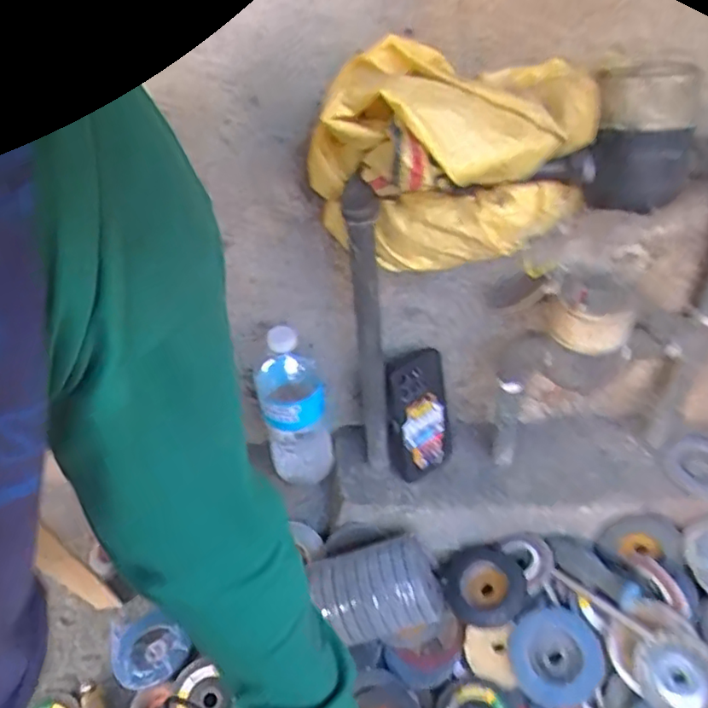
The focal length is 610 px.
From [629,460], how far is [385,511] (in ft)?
1.082

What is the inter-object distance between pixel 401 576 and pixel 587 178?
1.494 feet

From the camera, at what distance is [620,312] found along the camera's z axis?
2.119 ft

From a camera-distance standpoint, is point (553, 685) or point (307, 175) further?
point (553, 685)

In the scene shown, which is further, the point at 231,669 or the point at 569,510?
the point at 569,510

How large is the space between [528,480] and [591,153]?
418mm

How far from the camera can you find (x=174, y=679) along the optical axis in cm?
73.6

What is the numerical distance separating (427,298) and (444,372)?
101mm

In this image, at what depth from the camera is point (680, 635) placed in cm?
66.1

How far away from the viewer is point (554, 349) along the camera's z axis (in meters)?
0.669

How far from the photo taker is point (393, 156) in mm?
478

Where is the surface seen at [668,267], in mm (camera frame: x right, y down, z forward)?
(376, -104, 728)

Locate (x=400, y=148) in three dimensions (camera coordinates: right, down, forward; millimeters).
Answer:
(36, -158, 469)

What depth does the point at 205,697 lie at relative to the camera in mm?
718

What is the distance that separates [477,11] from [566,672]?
2.225 feet

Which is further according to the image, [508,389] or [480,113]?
[508,389]

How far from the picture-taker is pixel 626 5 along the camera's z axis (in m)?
0.520

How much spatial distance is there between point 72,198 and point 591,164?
0.467 meters

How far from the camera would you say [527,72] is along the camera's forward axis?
0.536 m

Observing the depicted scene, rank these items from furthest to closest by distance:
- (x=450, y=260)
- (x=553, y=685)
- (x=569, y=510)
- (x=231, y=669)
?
(x=569, y=510), (x=553, y=685), (x=450, y=260), (x=231, y=669)

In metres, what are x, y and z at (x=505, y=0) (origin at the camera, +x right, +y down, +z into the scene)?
(0.131, -0.306, 0.527)

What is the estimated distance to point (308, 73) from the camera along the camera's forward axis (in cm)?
54.8

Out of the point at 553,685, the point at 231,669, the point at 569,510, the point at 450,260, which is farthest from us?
the point at 569,510
